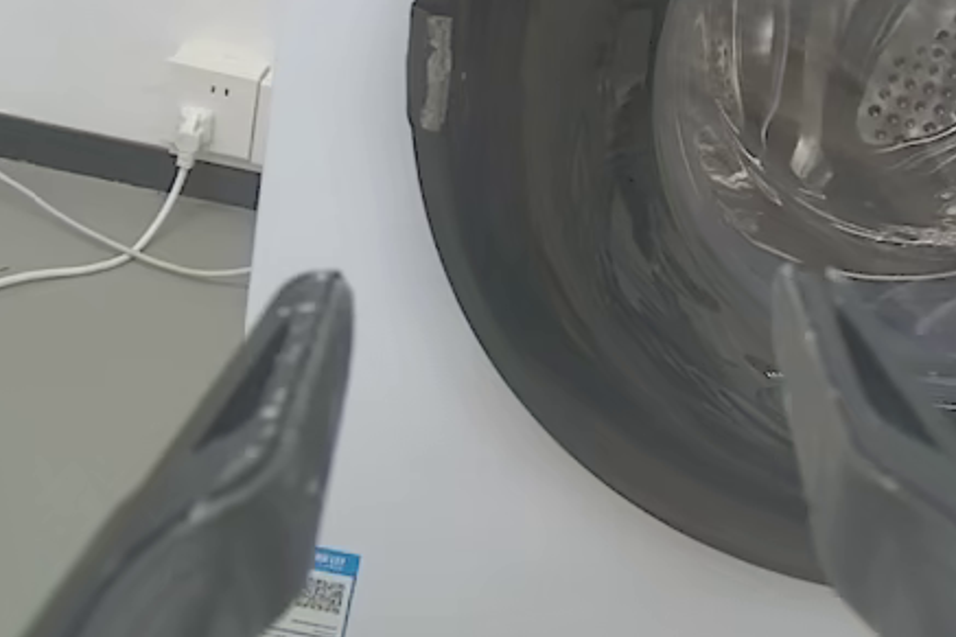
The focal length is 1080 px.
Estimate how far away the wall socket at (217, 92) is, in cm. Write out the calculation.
Actual size ≈ 11.9 cm
Edges: (217, 47), (217, 158)
Apparent size = 158 - 47 = 111 px
Depth = focal length × actual size / apparent size = 1080 × 11.9 / 111 = 115.8 cm
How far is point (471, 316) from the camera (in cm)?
47.2
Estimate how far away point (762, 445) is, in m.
0.51
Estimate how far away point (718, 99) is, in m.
0.47
